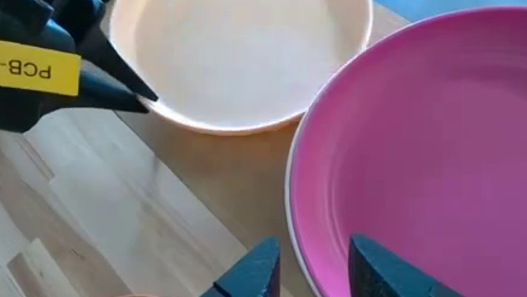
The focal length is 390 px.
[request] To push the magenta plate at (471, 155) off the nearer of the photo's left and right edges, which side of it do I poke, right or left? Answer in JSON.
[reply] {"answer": "left"}
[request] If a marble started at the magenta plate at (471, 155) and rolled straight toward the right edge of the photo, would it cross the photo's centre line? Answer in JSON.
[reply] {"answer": "no"}
